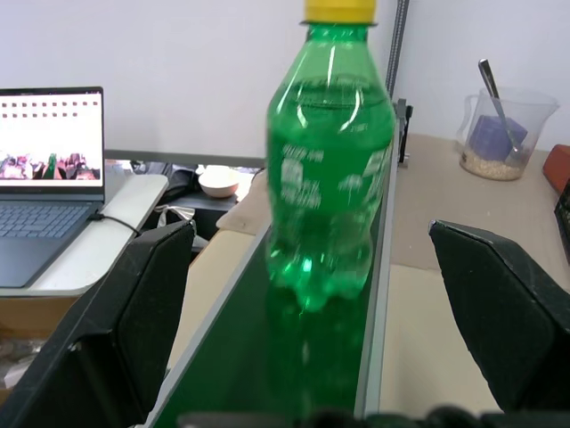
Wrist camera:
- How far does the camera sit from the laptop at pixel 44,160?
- The laptop at pixel 44,160 sits about 28.6 in away.
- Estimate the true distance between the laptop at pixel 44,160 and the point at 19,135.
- 2.8 in
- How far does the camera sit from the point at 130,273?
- Looks like 2.7 in.
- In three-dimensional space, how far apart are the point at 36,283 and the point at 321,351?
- It comes to 20.3 in.
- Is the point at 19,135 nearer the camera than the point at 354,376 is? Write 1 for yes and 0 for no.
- 0
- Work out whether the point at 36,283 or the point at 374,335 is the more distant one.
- That's the point at 36,283.
